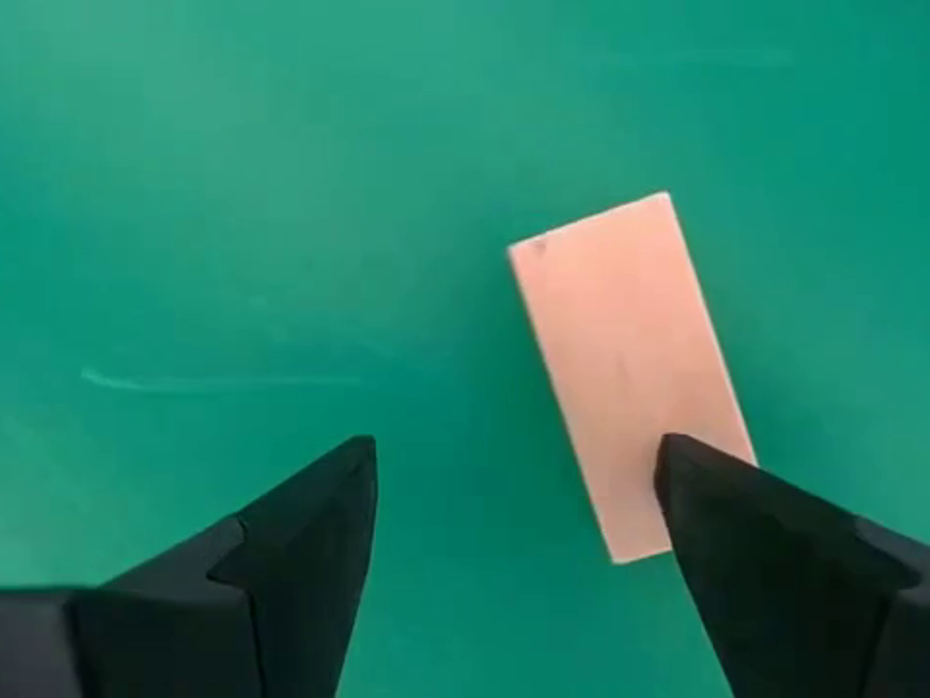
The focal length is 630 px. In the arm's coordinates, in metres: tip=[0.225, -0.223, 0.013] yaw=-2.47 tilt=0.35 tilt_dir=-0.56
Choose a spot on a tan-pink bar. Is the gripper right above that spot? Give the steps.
Tan-pink bar: at (628, 369)
Going straight down, the gripper lands at: (520, 437)
Error right in the picture: about 0.021 m
Error up in the picture: about 0.015 m
Picture right, in the arm's axes = (cos(yaw), sin(yaw)) = (cos(-2.47), sin(-2.47)) = (-0.783, -0.622)
Picture up, in the arm's axes = (-sin(yaw), cos(yaw)) = (0.622, -0.783)
Move = error right * picture right + error up * picture up = 0.021 * (-0.783, -0.622) + 0.015 * (0.622, -0.783) = (-0.007, -0.025) m
Goal = tip + move = (0.225, -0.223) + (-0.007, -0.025) = (0.218, -0.248) m
Distance to move = sqrt((-0.007)^2 + (-0.025)^2) = 0.026 m
Lined up (within 0.02 m)? 0.026 >= 0.02, so no
